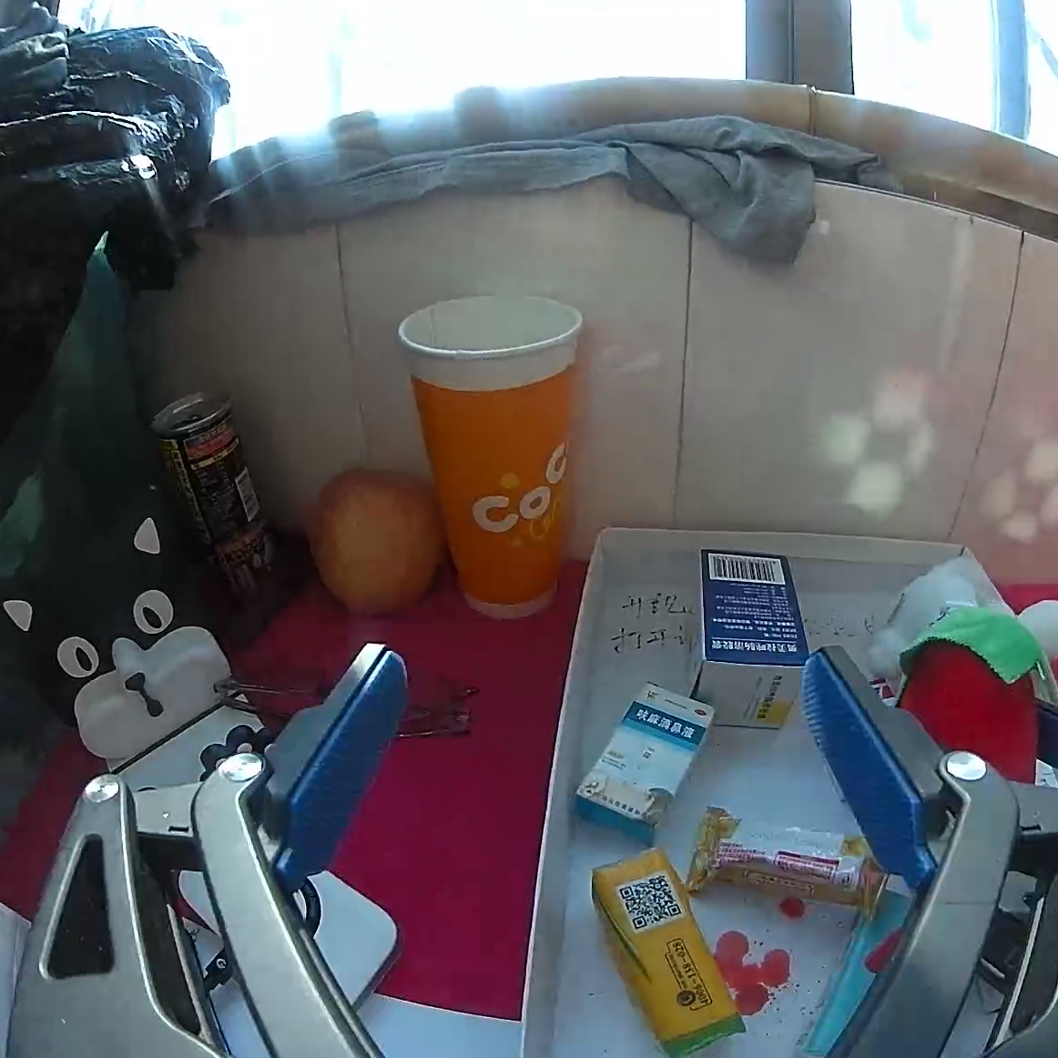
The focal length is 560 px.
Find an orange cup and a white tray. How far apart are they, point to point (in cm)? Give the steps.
Orange cup: at (492, 365), depth ≈ 22.1 cm
White tray: at (749, 768), depth ≈ 23.6 cm
Gap across the image ≈ 21.5 cm
Depth gap = 23.6 − 22.1 = 1.5 cm
Distance = √(gap across the image² + depth gap²) = √(21.5² + 1.5²) = 21.6 cm
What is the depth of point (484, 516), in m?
0.27
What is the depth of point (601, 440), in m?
0.32
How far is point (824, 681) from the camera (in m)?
0.10
